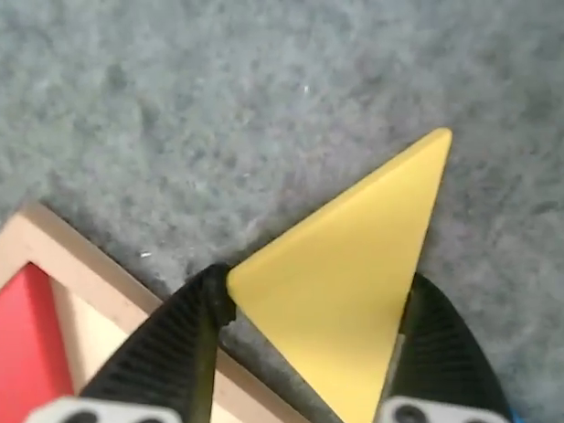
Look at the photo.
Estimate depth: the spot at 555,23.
I'd say 9.4 cm.
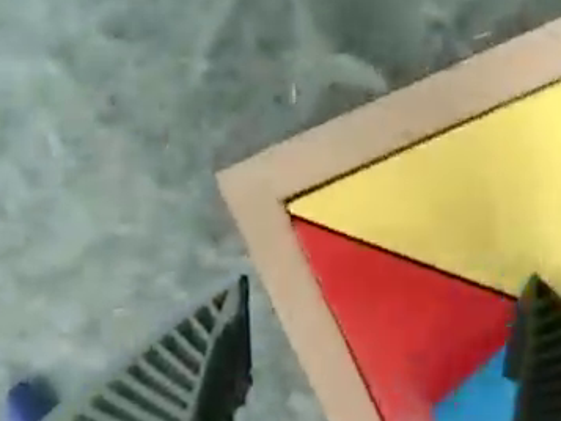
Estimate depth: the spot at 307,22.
I'd say 13.6 cm.
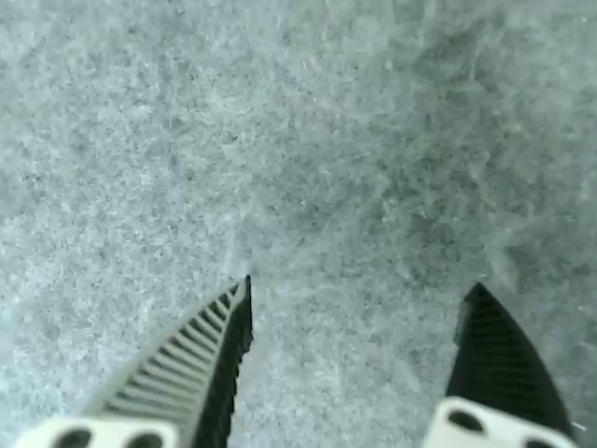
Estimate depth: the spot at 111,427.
I'd say 7.5 cm.
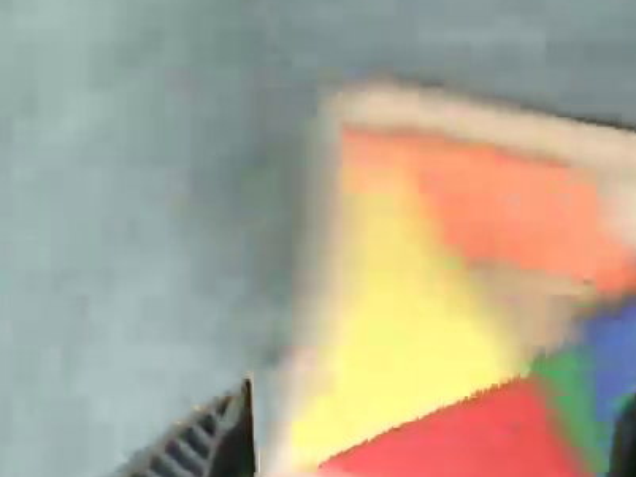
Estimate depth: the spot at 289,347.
I'd say 20.2 cm.
